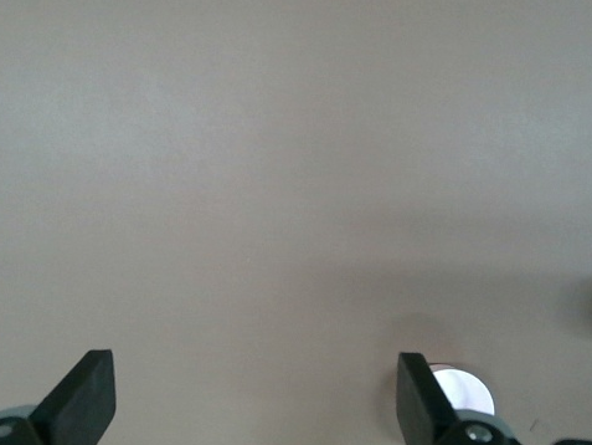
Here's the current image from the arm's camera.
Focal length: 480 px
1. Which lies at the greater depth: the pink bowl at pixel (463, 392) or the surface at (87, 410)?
pink bowl at pixel (463, 392)
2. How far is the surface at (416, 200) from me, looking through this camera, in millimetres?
638
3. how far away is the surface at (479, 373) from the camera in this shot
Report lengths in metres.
0.666
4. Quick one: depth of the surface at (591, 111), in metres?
0.634
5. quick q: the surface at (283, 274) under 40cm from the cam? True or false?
False
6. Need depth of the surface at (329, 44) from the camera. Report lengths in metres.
0.612
